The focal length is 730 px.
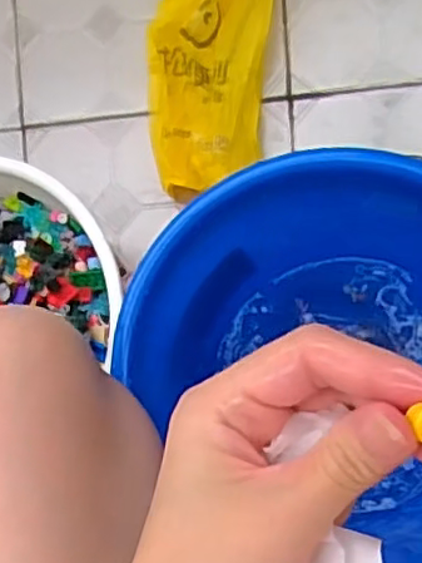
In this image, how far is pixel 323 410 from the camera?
0.221 metres

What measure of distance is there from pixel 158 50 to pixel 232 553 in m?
0.705

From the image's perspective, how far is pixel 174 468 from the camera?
8.51 inches

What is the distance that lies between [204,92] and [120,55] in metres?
0.139

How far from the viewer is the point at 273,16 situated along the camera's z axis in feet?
2.781

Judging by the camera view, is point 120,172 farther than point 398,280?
Yes

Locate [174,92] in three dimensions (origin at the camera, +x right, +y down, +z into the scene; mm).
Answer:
(-37, -193, 824)

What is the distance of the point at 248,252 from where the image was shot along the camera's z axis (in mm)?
626

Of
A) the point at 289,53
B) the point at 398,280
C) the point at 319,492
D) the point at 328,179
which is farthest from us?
the point at 289,53

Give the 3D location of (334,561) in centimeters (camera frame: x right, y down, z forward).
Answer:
(3.7, 8.2, 20.3)

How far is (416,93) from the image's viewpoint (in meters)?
0.799

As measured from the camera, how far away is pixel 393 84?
2.634ft

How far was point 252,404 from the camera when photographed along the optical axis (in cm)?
21.3

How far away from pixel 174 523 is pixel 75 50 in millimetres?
768

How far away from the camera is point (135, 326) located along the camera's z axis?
526 millimetres

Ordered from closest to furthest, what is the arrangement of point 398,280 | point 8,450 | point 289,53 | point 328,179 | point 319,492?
point 319,492, point 8,450, point 328,179, point 398,280, point 289,53

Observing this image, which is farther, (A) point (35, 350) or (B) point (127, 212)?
(B) point (127, 212)

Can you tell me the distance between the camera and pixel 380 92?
2.653 feet

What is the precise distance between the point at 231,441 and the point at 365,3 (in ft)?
2.318

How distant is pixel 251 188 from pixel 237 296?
185mm

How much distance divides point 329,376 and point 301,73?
2.210ft

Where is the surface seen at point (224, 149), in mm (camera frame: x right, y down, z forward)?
(15, -127, 769)
